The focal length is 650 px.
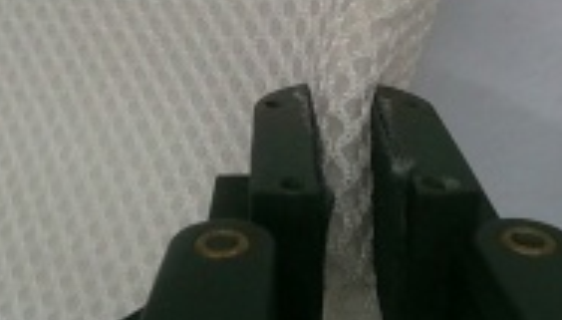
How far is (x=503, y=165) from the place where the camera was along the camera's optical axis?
117 millimetres

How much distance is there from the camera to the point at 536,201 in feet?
0.374

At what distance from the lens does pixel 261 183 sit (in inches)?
3.05

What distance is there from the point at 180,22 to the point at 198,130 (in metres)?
0.023

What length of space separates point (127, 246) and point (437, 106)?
0.062 m

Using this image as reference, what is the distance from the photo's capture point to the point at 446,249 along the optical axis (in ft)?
0.249

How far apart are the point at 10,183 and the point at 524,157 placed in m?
0.092

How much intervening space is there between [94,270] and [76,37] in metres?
0.048

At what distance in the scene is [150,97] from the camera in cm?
11.8

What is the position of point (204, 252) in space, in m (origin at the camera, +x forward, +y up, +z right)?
(0.070, -0.010, -0.008)

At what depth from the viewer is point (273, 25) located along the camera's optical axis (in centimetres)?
11.5

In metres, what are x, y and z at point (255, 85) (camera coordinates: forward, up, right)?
(0.113, 0.013, -0.004)

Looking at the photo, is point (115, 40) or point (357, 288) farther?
point (115, 40)

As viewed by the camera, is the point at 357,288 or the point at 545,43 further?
the point at 545,43

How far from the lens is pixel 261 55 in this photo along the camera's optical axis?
0.114 meters

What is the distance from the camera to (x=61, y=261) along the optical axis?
109 mm

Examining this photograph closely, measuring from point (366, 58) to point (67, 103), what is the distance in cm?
5.8

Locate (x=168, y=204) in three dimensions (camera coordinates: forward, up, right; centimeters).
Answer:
(10.9, -0.7, -1.9)

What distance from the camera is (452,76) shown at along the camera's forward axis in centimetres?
12.3

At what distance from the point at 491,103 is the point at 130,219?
2.71 inches
